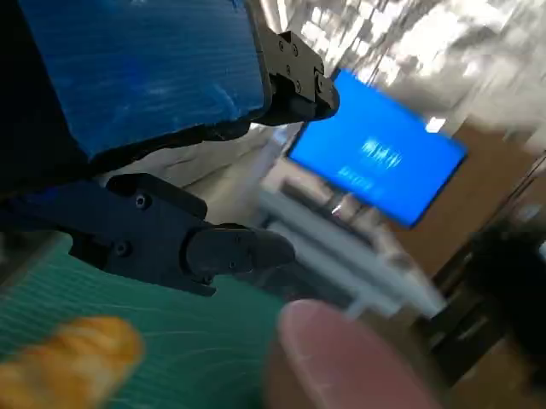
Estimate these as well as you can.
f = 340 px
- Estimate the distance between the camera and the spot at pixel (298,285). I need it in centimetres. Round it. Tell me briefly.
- I'd estimate 140 centimeters.
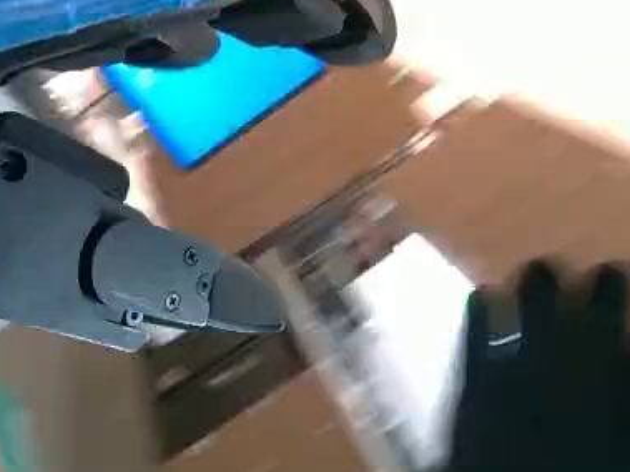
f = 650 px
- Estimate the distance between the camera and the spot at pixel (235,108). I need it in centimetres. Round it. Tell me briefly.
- I'd estimate 120 centimeters.
